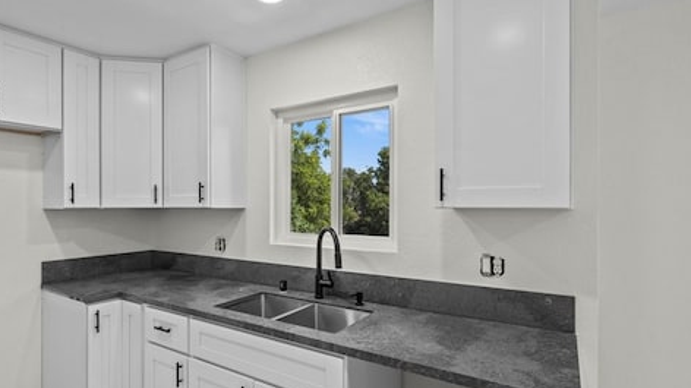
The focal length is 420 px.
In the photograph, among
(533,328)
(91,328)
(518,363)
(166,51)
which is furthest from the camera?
(166,51)

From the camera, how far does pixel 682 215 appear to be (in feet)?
6.30

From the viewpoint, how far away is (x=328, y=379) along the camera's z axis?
156cm

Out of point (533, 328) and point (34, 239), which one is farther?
point (34, 239)

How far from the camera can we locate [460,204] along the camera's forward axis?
5.71ft

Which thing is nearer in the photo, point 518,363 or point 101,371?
point 518,363

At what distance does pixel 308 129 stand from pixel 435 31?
103cm

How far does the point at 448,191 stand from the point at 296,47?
132cm

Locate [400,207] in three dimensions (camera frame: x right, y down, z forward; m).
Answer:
(0.26, 0.07, 2.15)

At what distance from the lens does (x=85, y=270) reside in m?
2.64

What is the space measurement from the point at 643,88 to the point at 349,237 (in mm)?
1487

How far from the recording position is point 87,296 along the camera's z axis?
214 centimetres

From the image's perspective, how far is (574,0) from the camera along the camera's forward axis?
1734 mm

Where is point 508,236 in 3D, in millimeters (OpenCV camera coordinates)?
(684, 183, 1883)

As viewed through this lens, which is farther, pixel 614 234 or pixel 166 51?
pixel 166 51

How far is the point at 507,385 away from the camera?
1287 millimetres

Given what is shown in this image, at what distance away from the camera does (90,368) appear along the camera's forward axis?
6.92 feet

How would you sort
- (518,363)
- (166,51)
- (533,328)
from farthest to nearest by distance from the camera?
(166,51)
(533,328)
(518,363)

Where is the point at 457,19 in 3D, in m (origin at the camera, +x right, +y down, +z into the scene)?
(0.43, -0.69, 1.74)

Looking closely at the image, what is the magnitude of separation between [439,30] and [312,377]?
1.46 metres

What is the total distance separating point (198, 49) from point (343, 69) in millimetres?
919

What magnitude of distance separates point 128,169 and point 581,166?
2436mm

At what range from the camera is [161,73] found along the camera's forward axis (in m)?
2.64
